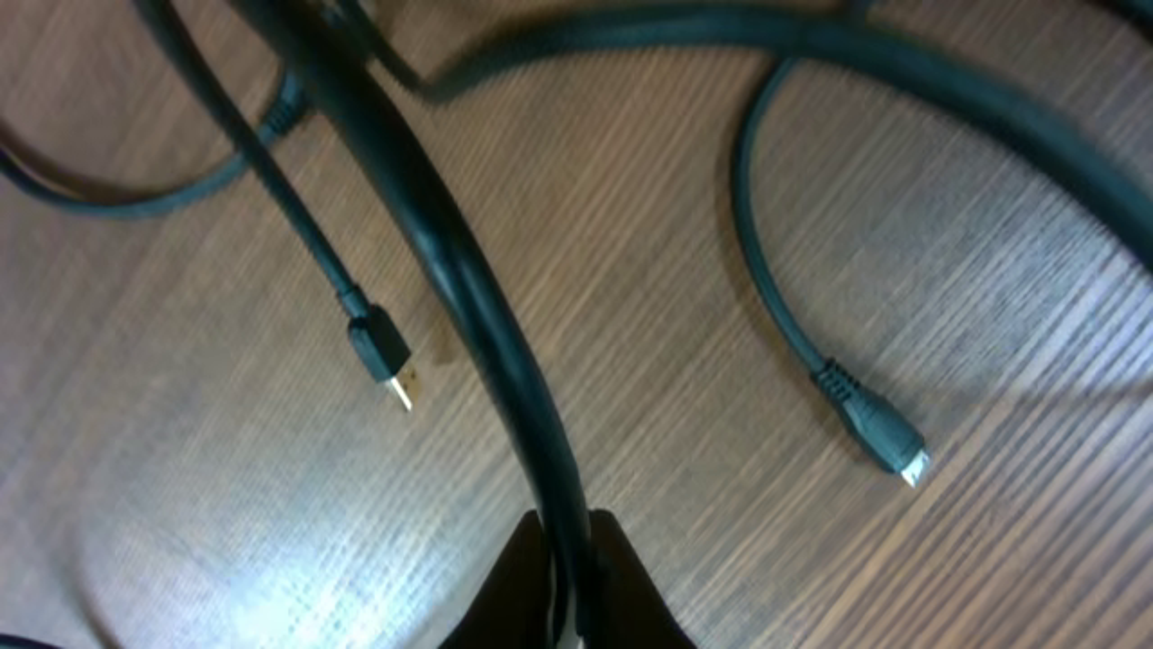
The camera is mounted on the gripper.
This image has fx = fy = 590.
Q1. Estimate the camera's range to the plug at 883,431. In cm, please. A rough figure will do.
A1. 18 centimeters

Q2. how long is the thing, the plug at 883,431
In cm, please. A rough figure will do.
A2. 4 centimeters

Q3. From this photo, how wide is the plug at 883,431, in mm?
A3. 15 millimeters

